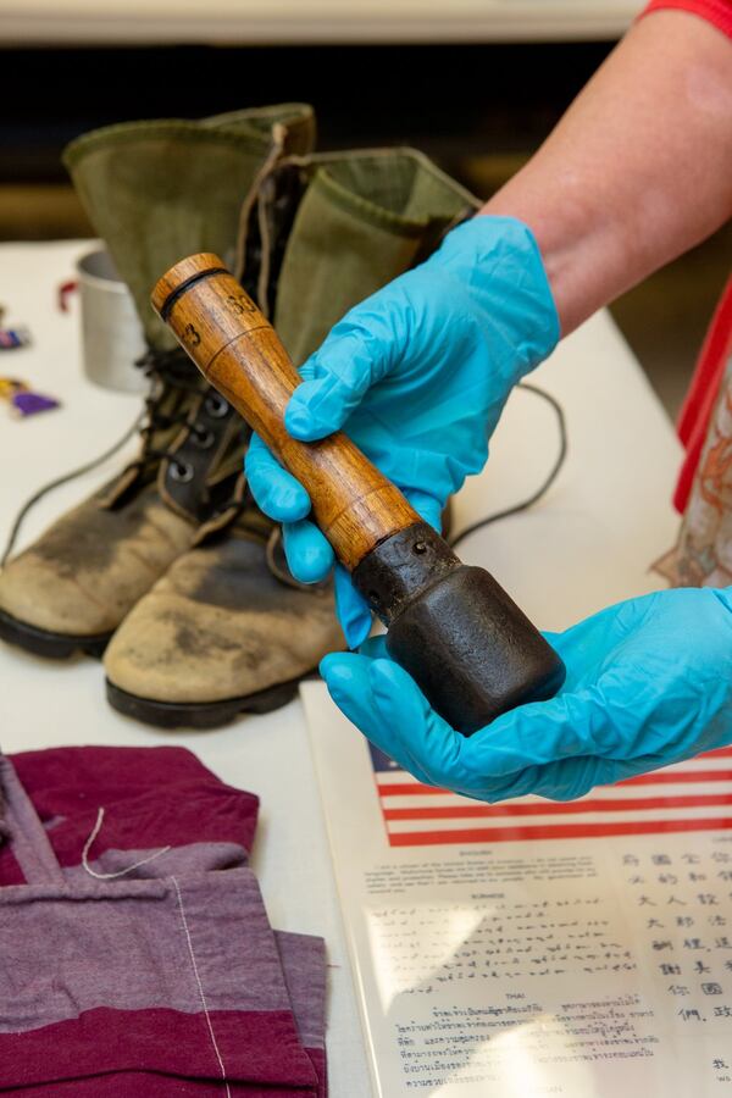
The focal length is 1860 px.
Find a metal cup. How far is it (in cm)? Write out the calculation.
Location: (109, 326)
Edges: (94, 251), (122, 389)
Apparent size = √((122 - 94)² + (389 - 251)²) = 141 px
True size ≈ 8.1 cm
Distance from the camera = focal length × true size / apparent size = 1860 × 8.1 / 141 = 106.9 cm
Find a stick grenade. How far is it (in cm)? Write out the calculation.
Location: (369, 517)
Edges: (171, 269), (515, 704)
Apparent size = √((515 - 171)² + (704 - 269)²) = 555 px
True size ≈ 19.7 cm
Distance from the camera = focal length × true size / apparent size = 1860 × 19.7 / 555 = 66.0 cm
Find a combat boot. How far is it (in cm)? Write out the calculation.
Location: (237, 555)
Edges: (188, 721), (378, 150)
Apparent size = √((378 - 188)² + (721 - 150)²) = 602 px
True size ≈ 27.2 cm
Distance from the camera = focal length × true size / apparent size = 1860 × 27.2 / 602 = 84.0 cm
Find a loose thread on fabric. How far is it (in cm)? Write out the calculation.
Location: (118, 871)
Edges: (84, 846), (154, 860)
Apparent size = √((154 - 84)² + (860 - 846)²) = 71 px
True size ≈ 2.8 cm
Distance from the camera = focal length × true size / apparent size = 1860 × 2.8 / 71 = 73.4 cm
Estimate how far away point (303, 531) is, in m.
0.69
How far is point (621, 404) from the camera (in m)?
1.11
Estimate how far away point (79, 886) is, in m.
0.70
